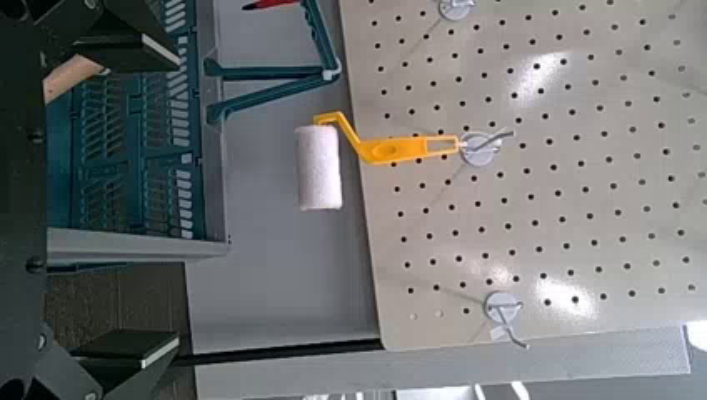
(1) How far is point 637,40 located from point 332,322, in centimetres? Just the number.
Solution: 47.5
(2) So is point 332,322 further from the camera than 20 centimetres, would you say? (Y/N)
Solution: Y
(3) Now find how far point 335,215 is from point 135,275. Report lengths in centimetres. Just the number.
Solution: 24.1
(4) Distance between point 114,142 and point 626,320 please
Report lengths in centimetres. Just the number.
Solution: 54.3
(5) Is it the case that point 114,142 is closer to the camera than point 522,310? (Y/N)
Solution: Y
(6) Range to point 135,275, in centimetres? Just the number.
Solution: 40.9
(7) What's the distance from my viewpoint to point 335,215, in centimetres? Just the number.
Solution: 46.1
